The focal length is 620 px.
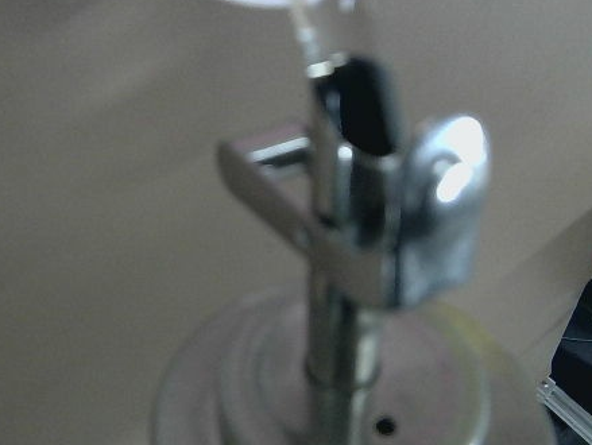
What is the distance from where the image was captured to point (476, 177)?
114 millimetres

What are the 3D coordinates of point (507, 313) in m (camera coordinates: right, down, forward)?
(0.252, 0.109, 0.759)

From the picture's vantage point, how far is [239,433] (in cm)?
12.2

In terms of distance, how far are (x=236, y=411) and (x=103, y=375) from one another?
0.229 meters

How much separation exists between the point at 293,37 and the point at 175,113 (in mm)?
61

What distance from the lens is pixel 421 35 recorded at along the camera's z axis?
32.4cm

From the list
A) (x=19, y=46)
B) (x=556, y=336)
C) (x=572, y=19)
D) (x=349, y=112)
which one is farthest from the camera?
(x=556, y=336)

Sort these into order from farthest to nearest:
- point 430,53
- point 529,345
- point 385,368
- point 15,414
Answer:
point 529,345 > point 430,53 > point 15,414 > point 385,368

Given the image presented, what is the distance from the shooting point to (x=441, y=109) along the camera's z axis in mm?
382

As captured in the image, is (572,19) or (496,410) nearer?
(496,410)

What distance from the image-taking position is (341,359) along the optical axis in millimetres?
122

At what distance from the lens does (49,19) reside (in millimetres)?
196

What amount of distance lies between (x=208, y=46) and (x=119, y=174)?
0.063m

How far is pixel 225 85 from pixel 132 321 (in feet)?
0.442

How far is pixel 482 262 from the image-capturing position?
594 millimetres

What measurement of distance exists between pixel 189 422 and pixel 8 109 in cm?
13.2

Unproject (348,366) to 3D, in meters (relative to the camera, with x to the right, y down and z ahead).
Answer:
(0.010, 0.028, 0.123)

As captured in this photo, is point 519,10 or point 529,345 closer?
point 519,10

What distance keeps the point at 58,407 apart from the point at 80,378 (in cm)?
2.1

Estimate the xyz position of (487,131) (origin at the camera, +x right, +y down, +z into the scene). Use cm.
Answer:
(13.2, -6.3, 43.6)

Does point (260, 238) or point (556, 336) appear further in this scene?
point (556, 336)

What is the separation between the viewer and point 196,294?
33.9cm

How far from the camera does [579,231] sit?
736mm
